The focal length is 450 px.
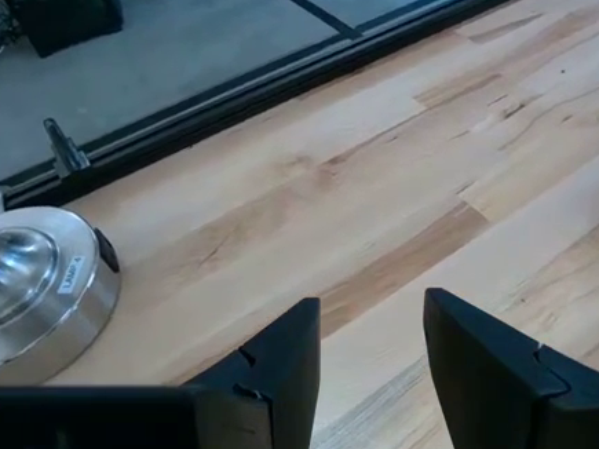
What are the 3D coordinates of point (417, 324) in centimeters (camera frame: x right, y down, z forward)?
(7.3, 6.1, 26.8)

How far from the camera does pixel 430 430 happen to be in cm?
22.8

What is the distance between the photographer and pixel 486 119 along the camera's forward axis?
382 mm

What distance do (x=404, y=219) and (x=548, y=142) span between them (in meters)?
0.147

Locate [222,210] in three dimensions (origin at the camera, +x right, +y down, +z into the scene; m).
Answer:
(-0.059, -0.011, 0.353)

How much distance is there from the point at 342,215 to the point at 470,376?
0.847 ft

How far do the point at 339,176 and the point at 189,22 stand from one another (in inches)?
95.04

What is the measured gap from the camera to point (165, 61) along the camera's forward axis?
220.9cm

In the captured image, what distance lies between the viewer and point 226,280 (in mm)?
309

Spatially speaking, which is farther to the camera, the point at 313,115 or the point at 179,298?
the point at 313,115

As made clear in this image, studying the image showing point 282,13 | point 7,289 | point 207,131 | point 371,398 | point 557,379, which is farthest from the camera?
point 282,13

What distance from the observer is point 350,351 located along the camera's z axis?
0.263 metres

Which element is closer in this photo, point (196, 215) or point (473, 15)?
point (196, 215)

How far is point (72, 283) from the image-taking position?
28.3 centimetres

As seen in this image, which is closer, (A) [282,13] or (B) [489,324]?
(B) [489,324]

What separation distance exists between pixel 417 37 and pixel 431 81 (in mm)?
80

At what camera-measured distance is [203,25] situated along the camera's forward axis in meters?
2.407

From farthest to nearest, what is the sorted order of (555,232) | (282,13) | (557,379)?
1. (282,13)
2. (555,232)
3. (557,379)

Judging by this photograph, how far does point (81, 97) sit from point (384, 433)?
223.6 cm

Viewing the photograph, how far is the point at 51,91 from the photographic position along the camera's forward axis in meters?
2.165

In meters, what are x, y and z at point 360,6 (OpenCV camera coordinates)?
(0.323, -1.149, 2.345)

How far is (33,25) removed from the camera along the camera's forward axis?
2.304 metres

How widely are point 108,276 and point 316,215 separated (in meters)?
0.148
